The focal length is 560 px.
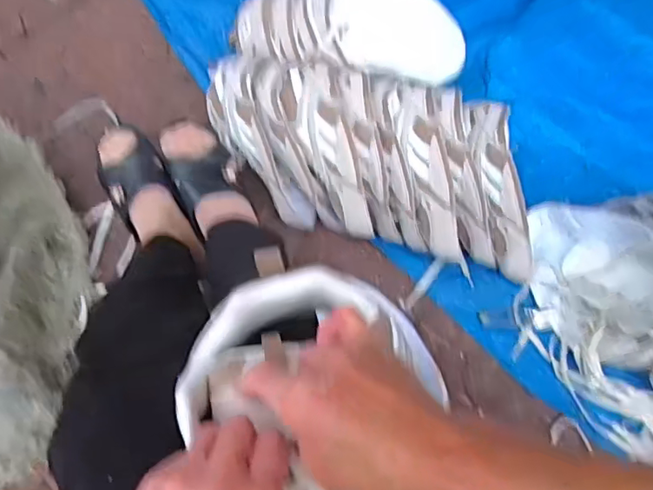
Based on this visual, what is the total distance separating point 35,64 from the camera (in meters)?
0.871

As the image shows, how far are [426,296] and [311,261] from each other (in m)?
0.168

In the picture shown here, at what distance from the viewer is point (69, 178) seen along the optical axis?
82.7 centimetres

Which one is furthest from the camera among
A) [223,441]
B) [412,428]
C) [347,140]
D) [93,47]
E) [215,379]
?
[93,47]

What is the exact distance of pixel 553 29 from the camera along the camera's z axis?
95.0 centimetres

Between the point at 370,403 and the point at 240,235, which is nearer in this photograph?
the point at 370,403

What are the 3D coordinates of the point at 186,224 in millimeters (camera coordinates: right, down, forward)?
(-173, -25, 693)

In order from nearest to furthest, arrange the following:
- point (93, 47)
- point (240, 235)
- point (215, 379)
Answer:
point (215, 379) < point (240, 235) < point (93, 47)

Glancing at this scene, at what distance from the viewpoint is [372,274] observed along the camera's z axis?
0.788 meters

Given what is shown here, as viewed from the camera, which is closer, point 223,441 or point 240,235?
point 223,441

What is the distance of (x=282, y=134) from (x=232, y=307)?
0.416 meters

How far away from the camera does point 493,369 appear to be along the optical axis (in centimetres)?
74.0

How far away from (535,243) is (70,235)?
2.092 ft

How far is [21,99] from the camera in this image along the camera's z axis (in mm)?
846

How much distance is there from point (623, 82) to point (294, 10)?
55.9cm

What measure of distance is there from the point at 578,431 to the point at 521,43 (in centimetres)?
61.6

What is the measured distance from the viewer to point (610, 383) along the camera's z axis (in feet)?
2.321

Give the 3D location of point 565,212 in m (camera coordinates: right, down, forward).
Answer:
(0.333, -0.045, 0.780)

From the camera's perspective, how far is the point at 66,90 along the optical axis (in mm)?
867

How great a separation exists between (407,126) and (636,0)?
610 mm

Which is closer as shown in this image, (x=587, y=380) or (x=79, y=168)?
(x=587, y=380)

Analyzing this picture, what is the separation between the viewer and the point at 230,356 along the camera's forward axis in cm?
34.3

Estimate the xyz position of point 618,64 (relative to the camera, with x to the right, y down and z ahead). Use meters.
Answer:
(0.490, -0.302, 0.938)
